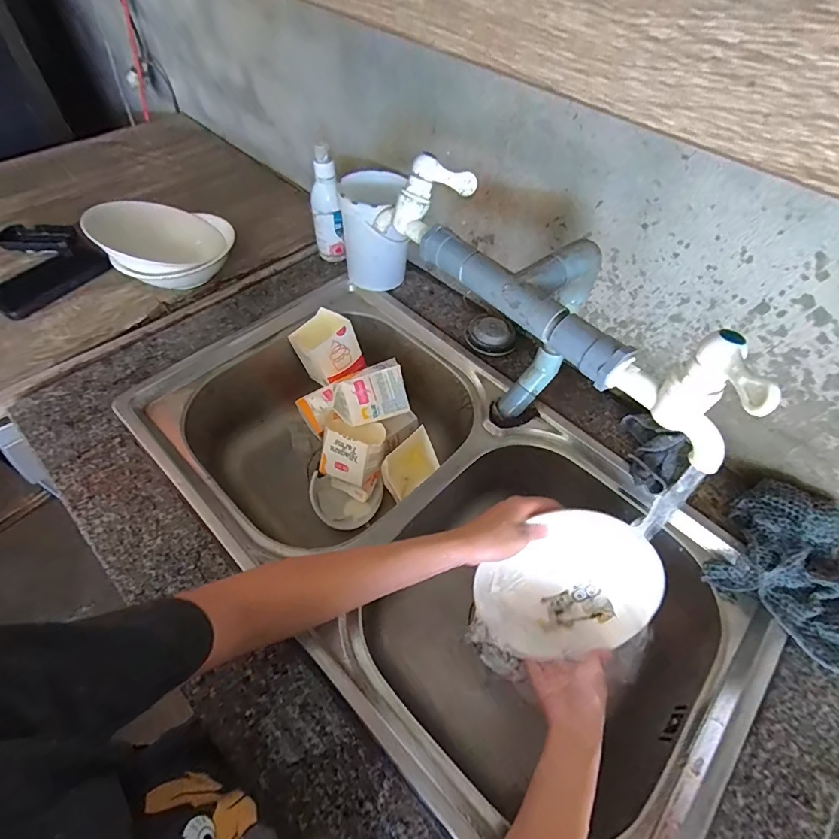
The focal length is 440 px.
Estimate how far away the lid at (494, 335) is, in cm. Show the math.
Edges: (465, 335), (516, 335)
Actual size ≈ 7.7 cm
Size in pixels = 516 − 465 = 51 px
Distance from the camera = focal length × actual size ÷ size in pixels = 440 × 7.7 ÷ 51 = 66.4 cm
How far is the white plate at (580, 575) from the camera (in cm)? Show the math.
Edges: (472, 584), (665, 584)
Actual size ≈ 21.0 cm
Size in pixels = 665 − 472 = 193 px
Distance from the camera = focal length × actual size ÷ size in pixels = 440 × 21.0 ÷ 193 = 47.9 cm
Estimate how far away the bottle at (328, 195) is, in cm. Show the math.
Edges: (317, 143), (332, 262)
Actual size ≈ 18.7 cm
Size in pixels = √((332 − 317)² + (262 − 143)²) = 120 px
Distance from the camera = focal length × actual size ÷ size in pixels = 440 × 18.7 ÷ 120 = 68.6 cm
